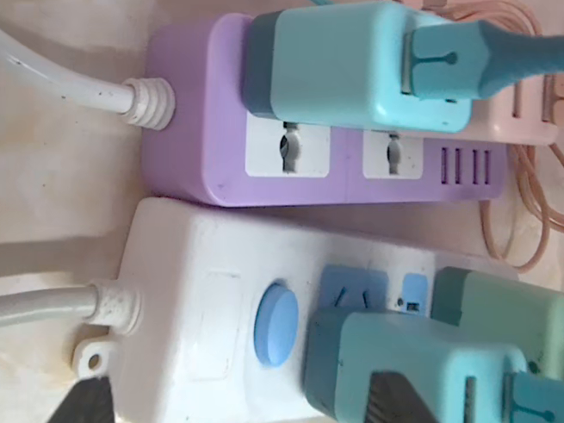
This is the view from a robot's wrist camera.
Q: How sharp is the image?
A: It is somewhat soft and grainy, though the main objects are still clear.
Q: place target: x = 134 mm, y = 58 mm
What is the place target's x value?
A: 134 mm
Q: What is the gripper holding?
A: Nothing that can be seen
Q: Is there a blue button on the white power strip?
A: Yes, there is.
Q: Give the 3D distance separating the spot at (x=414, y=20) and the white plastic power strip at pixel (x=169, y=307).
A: 8.8 cm
